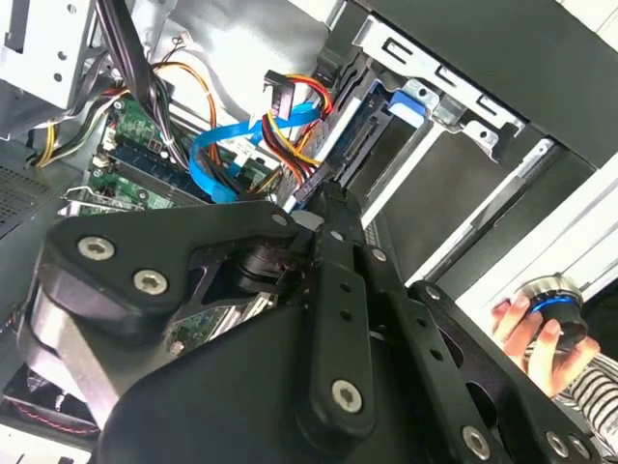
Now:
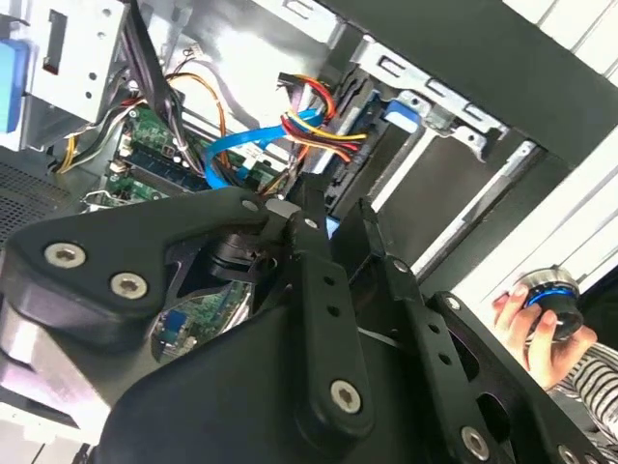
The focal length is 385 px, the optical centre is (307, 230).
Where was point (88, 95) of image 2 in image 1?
[57, 77]
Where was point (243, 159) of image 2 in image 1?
[234, 155]
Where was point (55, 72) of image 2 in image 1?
[20, 50]
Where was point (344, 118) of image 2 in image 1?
[342, 111]
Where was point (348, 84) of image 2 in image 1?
[347, 76]
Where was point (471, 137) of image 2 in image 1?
[483, 133]
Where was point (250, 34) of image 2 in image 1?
[244, 19]
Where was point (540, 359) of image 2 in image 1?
[541, 369]
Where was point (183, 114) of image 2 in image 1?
[171, 106]
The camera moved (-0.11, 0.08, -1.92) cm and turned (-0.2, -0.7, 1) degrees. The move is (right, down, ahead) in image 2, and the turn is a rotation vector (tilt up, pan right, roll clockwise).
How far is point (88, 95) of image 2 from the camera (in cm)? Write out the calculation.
In image 1: (57, 77)
Lens distortion: small
Corrected for the turn = (57, 77) rotated by (0.2, 0.7, -1) degrees = (61, 81)
Shift in x = 61 - 88 = -27 px
Pixels from centre = 61 - 307 = -246 px
Depth = (focal length * move right - pixels from centre * move ahead) / shift = (385 * (-0.11) - (-246) * (-1.92)) / (-27) = (-42.35 - 472.32) / (-27) = -514.67 / (-27) = 19.1 cm
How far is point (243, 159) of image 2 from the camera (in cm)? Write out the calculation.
In image 1: (234, 155)
Lens distortion: small
Corrected for the turn = (234, 155) rotated by (0.2, 0.7, -1) degrees = (238, 155)
Shift in x = 238 - 243 = -5 px, too small to triangulate
Depth by eye ~ 32.6 cm
